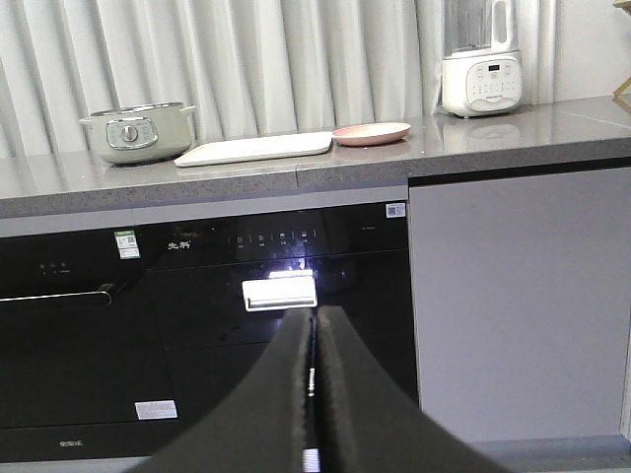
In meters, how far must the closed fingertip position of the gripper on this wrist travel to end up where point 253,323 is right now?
1.048

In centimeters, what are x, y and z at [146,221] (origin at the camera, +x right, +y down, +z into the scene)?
(-36.8, 0.0, 106.8)

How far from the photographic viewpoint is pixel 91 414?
1.238 meters

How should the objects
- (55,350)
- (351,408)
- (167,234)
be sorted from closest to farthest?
(351,408), (167,234), (55,350)

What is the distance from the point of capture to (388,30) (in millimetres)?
1515

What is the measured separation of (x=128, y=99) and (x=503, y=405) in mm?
1426

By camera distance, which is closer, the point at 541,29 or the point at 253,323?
the point at 253,323

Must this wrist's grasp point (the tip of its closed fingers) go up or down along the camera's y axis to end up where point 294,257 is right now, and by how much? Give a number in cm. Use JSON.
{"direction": "down", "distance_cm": 5.1}

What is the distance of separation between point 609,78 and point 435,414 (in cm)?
113.5

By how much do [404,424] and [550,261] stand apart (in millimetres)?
1088

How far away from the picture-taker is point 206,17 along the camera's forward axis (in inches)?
60.58

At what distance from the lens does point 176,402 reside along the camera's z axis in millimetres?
1219

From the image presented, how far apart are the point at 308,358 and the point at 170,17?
5.455 ft

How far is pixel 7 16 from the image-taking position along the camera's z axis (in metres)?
1.571

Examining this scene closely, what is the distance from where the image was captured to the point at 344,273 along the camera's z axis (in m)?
1.086

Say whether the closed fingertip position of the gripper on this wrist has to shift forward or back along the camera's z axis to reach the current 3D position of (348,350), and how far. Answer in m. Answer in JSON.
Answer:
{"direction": "back", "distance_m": 0.027}

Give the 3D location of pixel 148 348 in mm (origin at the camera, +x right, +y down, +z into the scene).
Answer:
(-397, 303, 1169)

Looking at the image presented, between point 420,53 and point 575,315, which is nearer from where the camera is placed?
point 575,315

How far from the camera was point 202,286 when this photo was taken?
1113 millimetres

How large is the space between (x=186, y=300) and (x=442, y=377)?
622mm

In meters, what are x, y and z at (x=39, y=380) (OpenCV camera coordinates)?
(-0.675, 0.392, 1.208)

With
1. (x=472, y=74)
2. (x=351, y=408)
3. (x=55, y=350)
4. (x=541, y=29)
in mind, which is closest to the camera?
(x=351, y=408)

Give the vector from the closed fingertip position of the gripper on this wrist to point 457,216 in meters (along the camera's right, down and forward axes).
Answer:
(0.297, -0.040, 0.903)

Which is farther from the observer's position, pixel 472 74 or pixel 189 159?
pixel 472 74

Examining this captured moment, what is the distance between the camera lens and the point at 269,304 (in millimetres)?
1119

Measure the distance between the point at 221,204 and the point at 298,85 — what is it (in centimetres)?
69.1

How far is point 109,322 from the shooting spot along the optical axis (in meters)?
1.150
